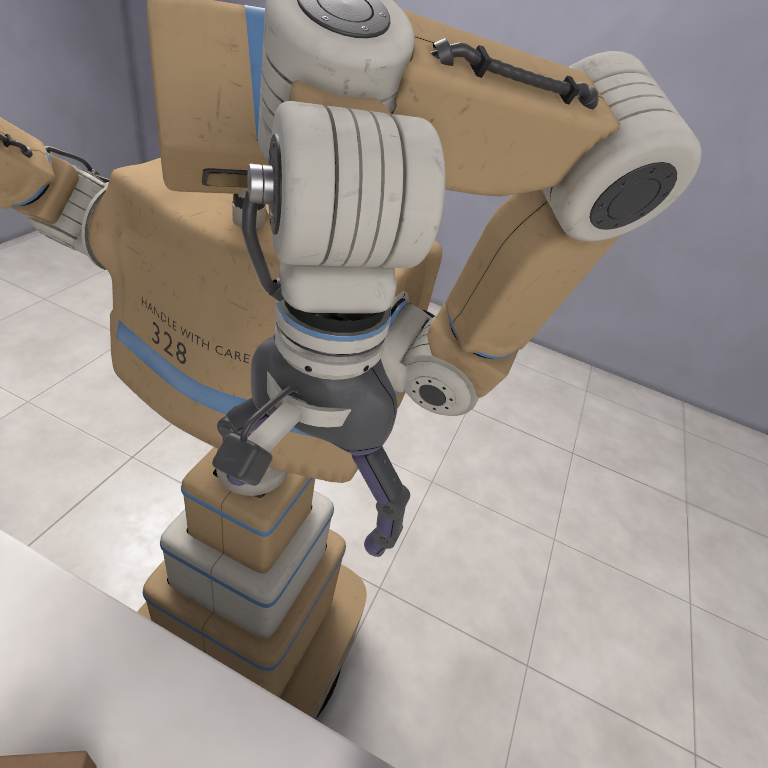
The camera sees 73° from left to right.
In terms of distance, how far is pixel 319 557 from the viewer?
3.851 feet

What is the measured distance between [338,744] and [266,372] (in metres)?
0.540

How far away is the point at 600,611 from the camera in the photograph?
1748mm

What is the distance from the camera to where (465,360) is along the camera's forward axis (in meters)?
0.523

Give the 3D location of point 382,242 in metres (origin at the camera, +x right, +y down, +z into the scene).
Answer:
(-0.001, -0.059, 0.216)

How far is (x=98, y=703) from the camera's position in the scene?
601 mm

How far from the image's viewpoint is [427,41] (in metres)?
0.251

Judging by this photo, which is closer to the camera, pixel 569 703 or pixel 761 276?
pixel 569 703

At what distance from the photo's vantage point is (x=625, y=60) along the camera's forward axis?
12.81 inches

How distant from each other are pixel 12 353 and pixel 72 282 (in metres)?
0.573

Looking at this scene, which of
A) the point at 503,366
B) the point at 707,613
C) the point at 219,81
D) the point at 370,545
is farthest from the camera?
the point at 707,613

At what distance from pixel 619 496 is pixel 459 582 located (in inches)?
34.06

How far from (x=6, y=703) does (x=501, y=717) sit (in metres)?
1.283

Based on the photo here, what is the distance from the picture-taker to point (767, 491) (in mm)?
2344

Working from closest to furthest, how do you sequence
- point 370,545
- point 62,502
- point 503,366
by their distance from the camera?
point 370,545
point 503,366
point 62,502

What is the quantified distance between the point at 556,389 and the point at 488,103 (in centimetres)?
251.7

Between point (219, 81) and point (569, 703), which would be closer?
point (219, 81)

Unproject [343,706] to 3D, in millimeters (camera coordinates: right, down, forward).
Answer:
(-110, 872, 1400)

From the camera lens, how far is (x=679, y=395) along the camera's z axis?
107.92 inches

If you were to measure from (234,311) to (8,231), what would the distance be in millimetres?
2878

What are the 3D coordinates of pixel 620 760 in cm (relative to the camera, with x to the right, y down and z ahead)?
(65.0, 103.4, 142.2)

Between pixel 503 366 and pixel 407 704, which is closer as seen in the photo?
pixel 503 366

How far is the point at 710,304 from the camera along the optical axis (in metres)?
2.434
